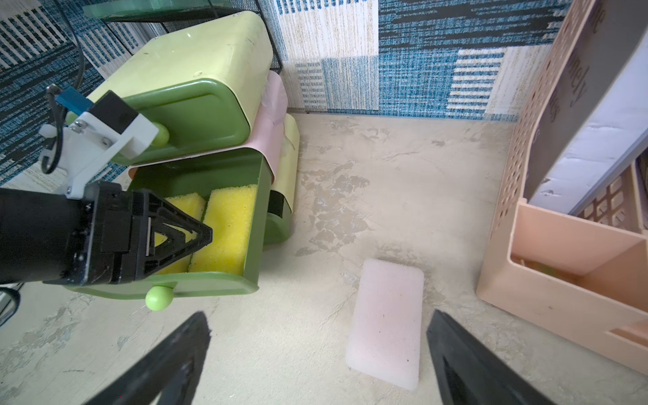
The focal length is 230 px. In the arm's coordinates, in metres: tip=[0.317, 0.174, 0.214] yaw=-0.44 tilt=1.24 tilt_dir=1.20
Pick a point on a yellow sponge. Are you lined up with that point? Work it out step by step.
Yellow sponge: pixel (230, 206)
Going straight down, the gripper lands at: (356, 394)
Error right in the image: about -0.136 m
Error up in the image: about 0.169 m
Image right, in the arm's axes = (cos(yaw), sin(yaw)) = (cos(-0.44), sin(-0.44)) = (0.905, -0.426)
Image up, in the arm's axes = (-sin(yaw), cos(yaw)) = (0.426, 0.905)
Move = error right * image right + error up * image up = -0.136 * (0.905, -0.426) + 0.169 * (0.426, 0.905) = (-0.051, 0.211) m
Goal = tip + move = (0.317, 0.174) + (-0.051, 0.211) = (0.266, 0.385) m
Distance to move = sqrt((-0.051)^2 + 0.211^2) = 0.217 m
Lined up (within 0.02 m)? 0.217 >= 0.02, so no
